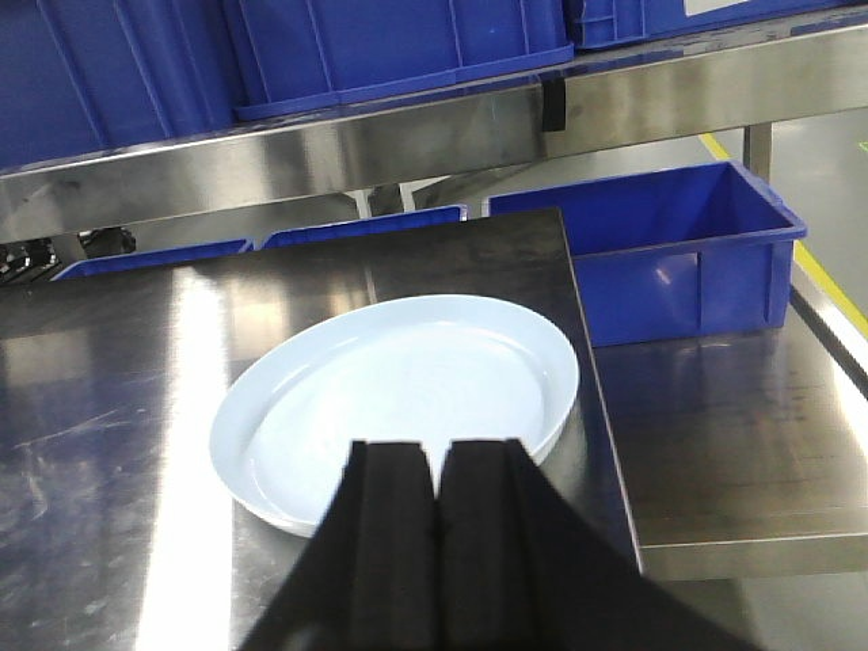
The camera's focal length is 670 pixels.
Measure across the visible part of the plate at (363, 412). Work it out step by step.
True size ≈ 18.3 cm
Endpoints: (212, 461), (570, 347)
Size in pixels = √((570 − 212)² + (461 − 347)²) = 376 px
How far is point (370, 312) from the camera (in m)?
0.417
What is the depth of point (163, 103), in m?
0.603
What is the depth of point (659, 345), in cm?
111.6
